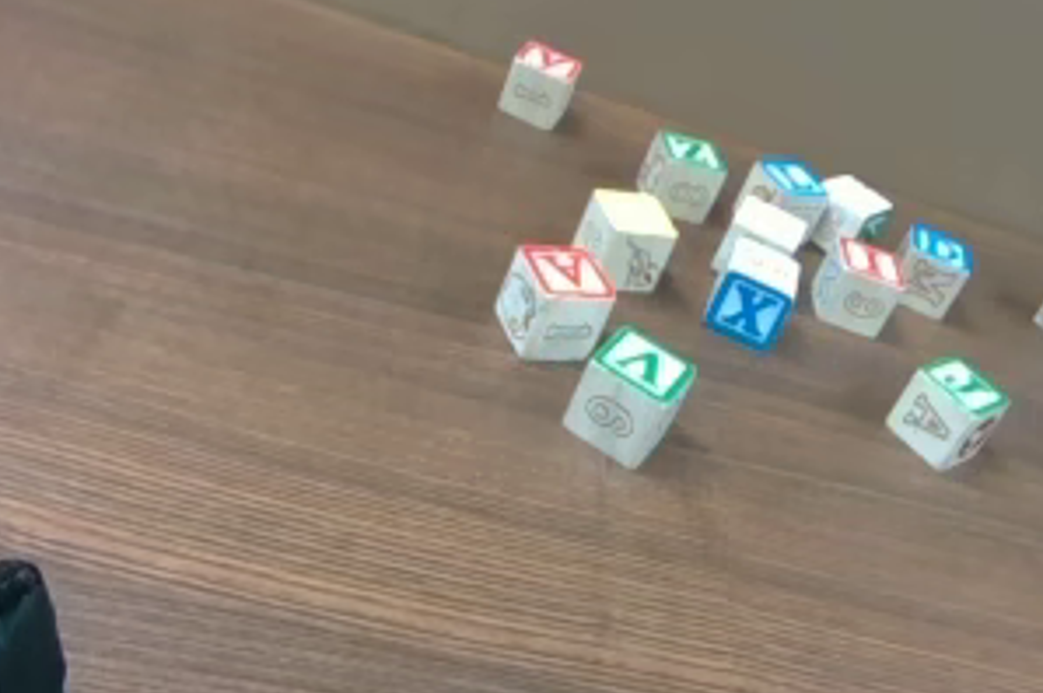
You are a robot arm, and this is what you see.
How far is the green-faced cube seen at (946, 411) from the red-faced cube seen at (862, 274)?
=> approximately 7.9 centimeters
How wide is the green-faced cube seen at (946, 411), so I know how far to open the claw?
=> approximately 3.7 centimeters
Planning a pinch grasp on the red-faced cube seen at (862, 274): how wide is it?
=> approximately 3.8 centimeters
